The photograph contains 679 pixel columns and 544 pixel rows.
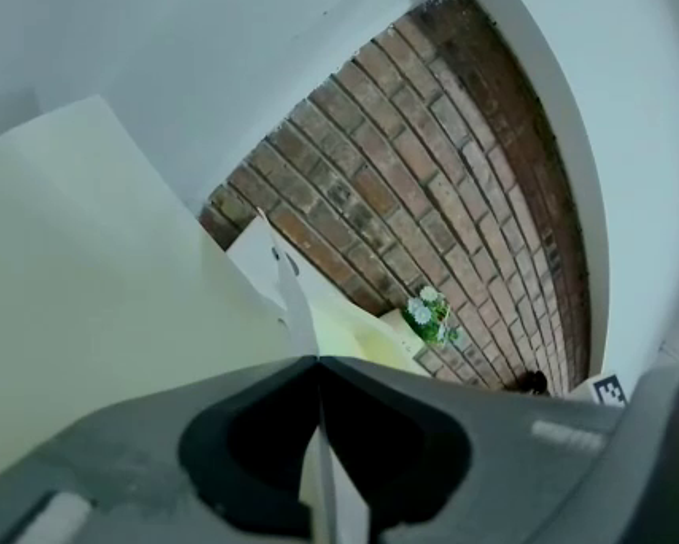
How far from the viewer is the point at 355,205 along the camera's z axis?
1.575 ft

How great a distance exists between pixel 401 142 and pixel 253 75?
1.070 ft

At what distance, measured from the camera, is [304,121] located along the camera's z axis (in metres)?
0.389

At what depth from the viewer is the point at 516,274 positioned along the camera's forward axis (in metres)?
0.654

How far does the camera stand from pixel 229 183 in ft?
1.360

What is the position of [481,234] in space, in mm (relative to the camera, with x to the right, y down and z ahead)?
(358, -85, 568)

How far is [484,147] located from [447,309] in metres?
0.378

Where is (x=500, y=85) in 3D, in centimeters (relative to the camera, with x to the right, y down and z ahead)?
(38.7, -40.7, 40.7)

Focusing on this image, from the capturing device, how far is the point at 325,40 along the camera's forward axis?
24.5cm

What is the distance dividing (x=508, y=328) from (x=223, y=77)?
987mm

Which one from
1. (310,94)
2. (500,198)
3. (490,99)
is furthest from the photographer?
(500,198)

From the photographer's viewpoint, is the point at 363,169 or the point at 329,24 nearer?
the point at 329,24

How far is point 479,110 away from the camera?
0.430m

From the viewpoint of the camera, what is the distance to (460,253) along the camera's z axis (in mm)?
580

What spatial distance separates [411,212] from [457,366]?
58.2cm

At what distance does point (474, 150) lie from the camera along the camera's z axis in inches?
18.48

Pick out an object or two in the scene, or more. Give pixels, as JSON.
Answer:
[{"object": "paper", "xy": [334, 508]}]

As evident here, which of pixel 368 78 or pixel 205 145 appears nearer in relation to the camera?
pixel 205 145
